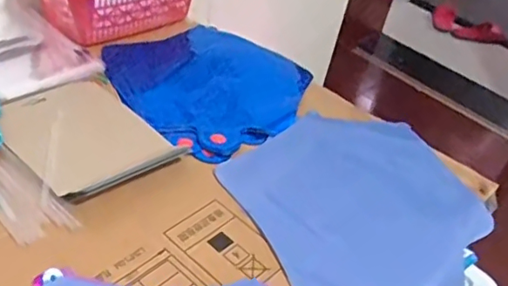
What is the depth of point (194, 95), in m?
0.630
